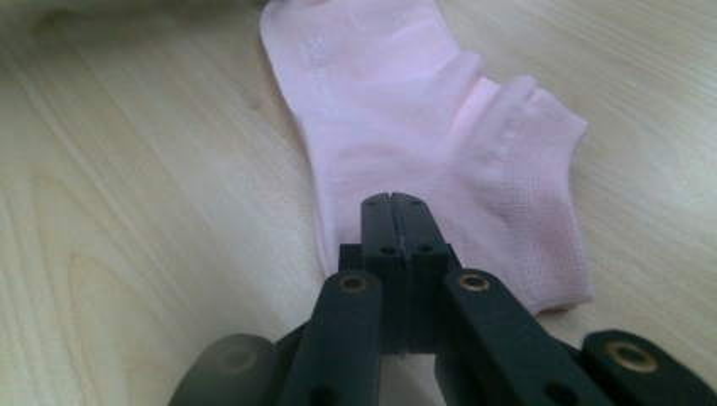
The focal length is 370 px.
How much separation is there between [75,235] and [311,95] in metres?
0.095

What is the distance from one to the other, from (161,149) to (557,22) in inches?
7.47

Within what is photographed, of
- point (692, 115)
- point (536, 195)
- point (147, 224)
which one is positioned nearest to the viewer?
point (536, 195)

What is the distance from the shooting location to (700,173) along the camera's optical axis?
0.433 feet

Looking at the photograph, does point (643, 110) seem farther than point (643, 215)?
Yes

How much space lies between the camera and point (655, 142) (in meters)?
0.139

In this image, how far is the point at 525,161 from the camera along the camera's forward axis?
0.110 metres

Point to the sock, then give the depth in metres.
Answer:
(398,109), 0.135 metres

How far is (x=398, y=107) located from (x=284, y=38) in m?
0.068

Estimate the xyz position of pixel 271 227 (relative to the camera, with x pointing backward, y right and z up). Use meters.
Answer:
(-0.121, -0.028, -0.008)

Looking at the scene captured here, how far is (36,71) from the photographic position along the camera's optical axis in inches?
6.34

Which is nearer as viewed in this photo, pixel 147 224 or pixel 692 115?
pixel 147 224

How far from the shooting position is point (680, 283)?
0.364 feet

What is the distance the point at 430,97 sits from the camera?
137mm

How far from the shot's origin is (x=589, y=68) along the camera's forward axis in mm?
161

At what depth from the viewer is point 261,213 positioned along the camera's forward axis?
0.124 metres

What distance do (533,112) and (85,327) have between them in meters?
0.158

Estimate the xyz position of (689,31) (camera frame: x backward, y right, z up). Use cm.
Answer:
(-17.5, 15.9, 8.3)
